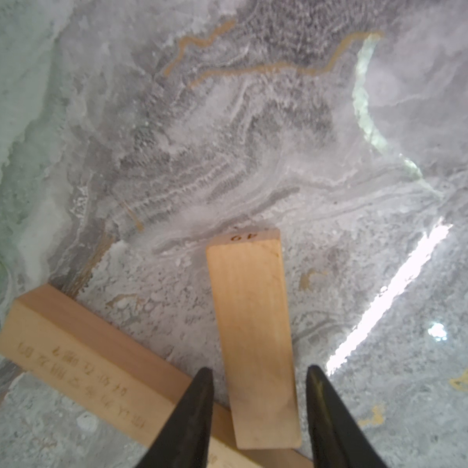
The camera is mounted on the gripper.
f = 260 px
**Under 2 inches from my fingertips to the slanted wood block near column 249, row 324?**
yes

